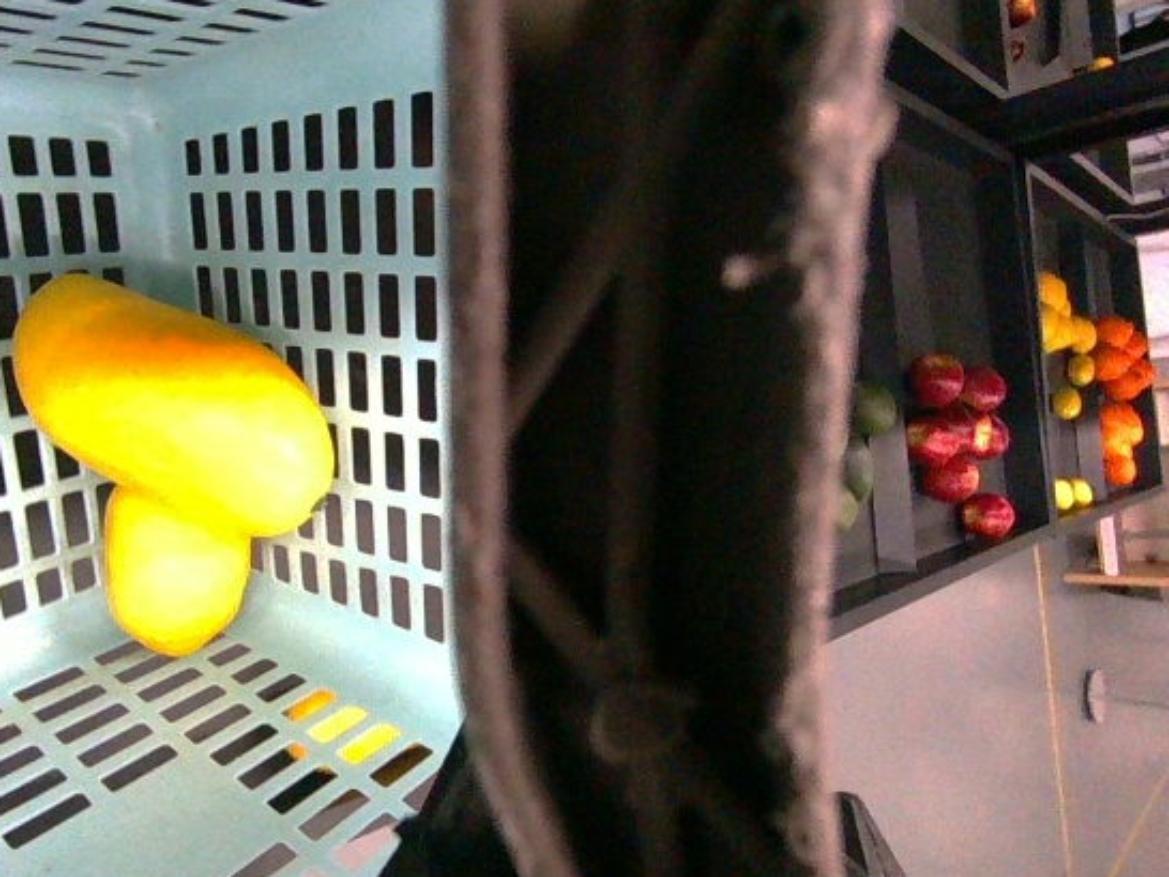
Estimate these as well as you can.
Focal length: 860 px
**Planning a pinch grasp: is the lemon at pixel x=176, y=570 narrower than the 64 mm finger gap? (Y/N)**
Y

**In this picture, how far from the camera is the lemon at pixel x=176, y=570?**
roughly 300 mm

